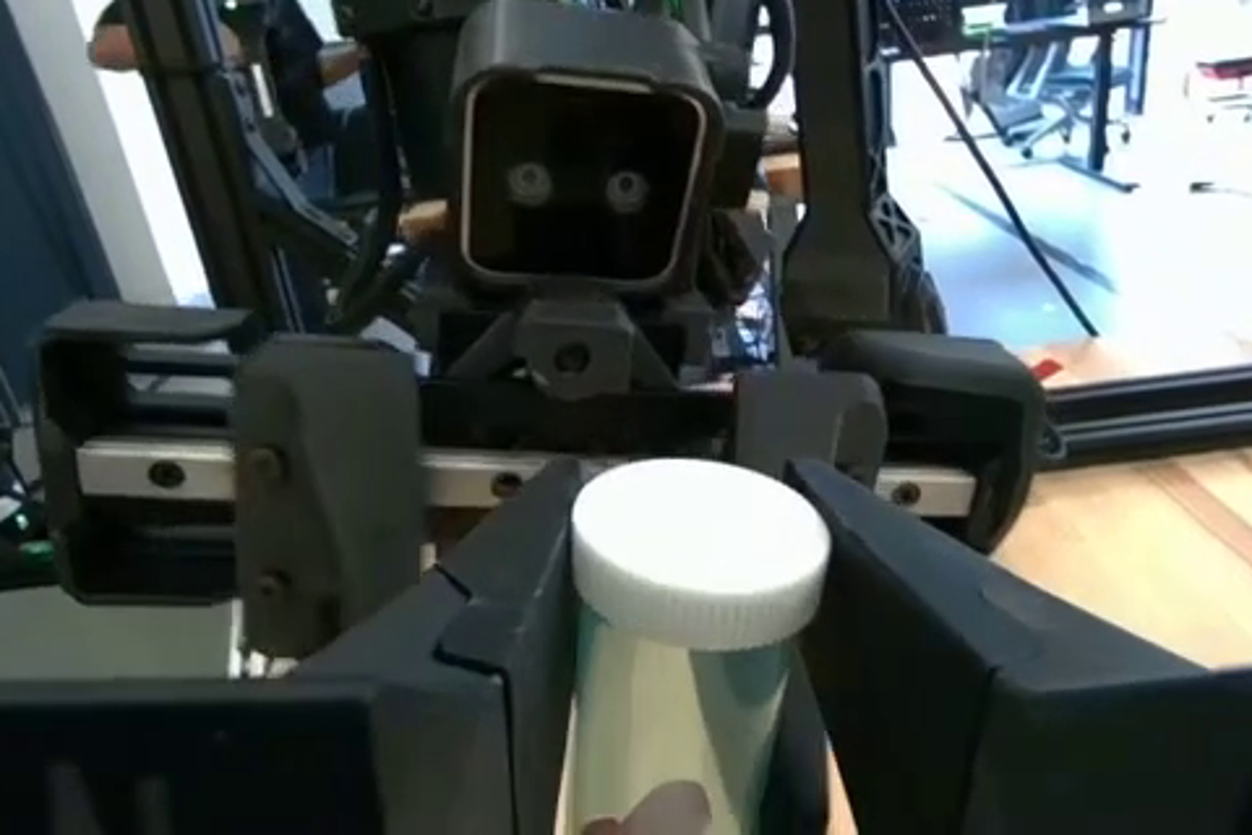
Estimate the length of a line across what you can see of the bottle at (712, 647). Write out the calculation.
Physical size ≈ 2.2 cm
Opposite edges: (580, 646), (791, 649)
Size in the image = sqrt((791 - 580)^2 + (649 - 646)^2) = 211 px
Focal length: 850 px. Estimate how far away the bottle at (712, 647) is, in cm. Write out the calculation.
Distance = focal length * physical size / size in the image = 850 * 2.2 / 211 = 8.9 cm
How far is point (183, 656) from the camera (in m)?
0.477
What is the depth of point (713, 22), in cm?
30.2
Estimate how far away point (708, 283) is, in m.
0.269
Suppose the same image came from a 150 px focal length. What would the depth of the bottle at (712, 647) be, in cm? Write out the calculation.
Distance = focal length * physical size / size in the image = 150 * 2.2 / 211 = 1.6 cm
